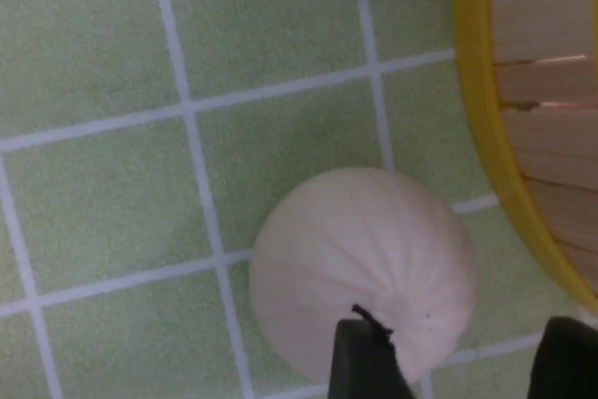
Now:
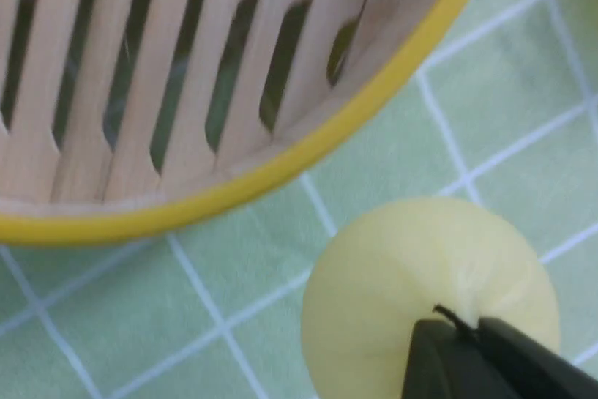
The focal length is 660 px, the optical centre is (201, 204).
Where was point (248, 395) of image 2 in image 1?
out of view
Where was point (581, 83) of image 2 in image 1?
out of view
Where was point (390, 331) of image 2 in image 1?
moved
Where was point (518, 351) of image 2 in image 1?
on the gripper
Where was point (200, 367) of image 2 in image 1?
out of view
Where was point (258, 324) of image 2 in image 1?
out of view
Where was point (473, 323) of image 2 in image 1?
on the gripper
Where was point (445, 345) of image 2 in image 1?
on the gripper
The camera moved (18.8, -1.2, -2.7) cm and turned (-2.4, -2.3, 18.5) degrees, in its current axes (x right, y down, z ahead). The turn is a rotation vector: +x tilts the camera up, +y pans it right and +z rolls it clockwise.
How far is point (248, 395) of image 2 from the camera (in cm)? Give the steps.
In image 1: out of view, so can't triangulate
Estimated depth ≈ 23.2 cm
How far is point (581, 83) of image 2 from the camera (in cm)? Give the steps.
In image 1: out of view, so can't triangulate
Estimated depth ≈ 22.2 cm
